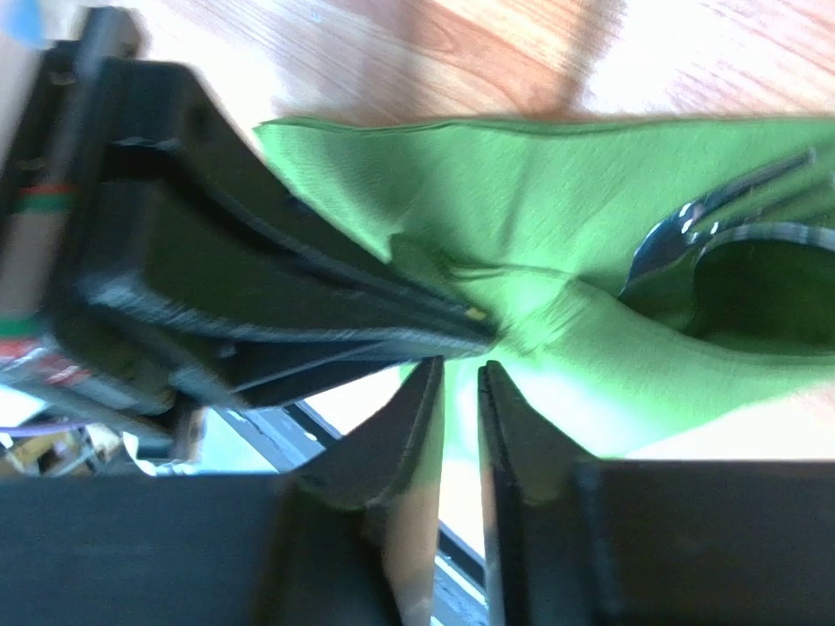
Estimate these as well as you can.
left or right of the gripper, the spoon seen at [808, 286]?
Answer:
right
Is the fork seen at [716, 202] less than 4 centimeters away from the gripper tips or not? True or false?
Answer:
False
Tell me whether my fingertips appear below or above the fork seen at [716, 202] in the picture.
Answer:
Below
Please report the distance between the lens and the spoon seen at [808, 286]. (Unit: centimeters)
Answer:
11.9
